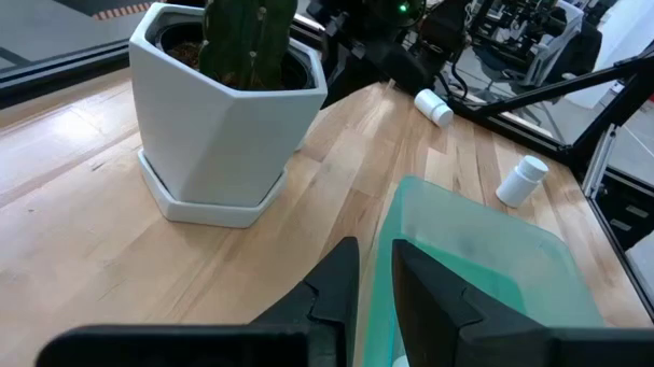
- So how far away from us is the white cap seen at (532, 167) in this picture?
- 46.8 cm
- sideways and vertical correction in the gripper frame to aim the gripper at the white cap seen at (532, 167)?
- right: 23.9 cm, down: 6.7 cm
